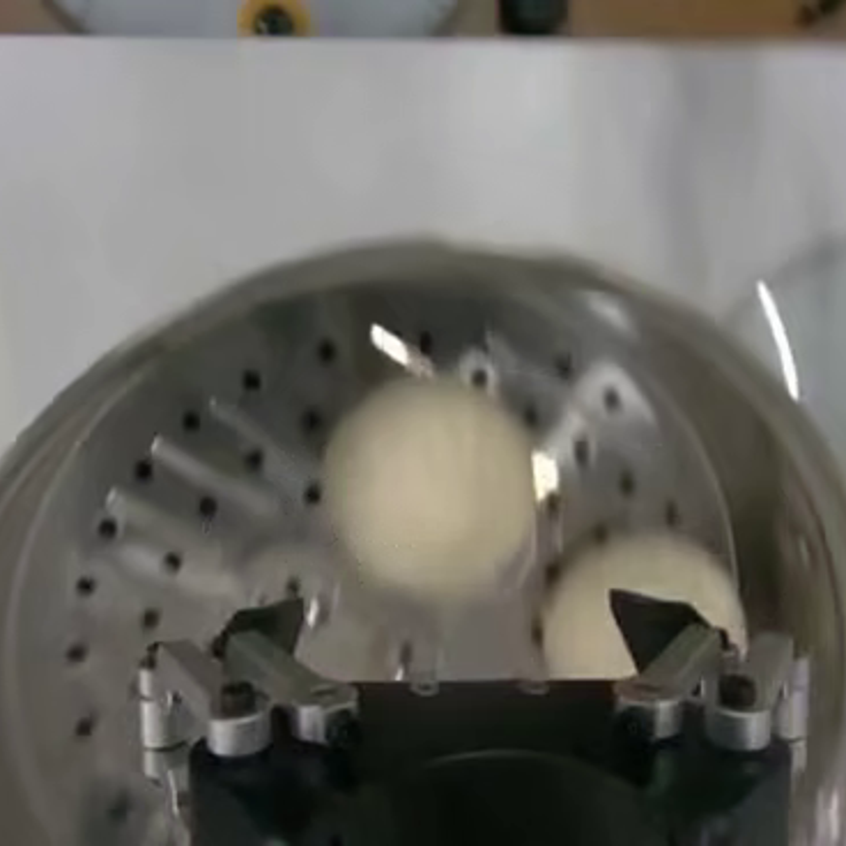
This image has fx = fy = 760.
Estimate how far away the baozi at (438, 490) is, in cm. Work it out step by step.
Physical size ≈ 6.9 cm
Edges: (329, 500), (531, 482)
Apparent size = √((531 − 329)² + (500 − 482)²) = 203 px
Depth = focal length × physical size / apparent size = 760 × 6.9 / 203 = 25.8 cm
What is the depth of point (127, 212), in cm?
38.3
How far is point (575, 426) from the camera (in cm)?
29.0
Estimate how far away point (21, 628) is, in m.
0.257
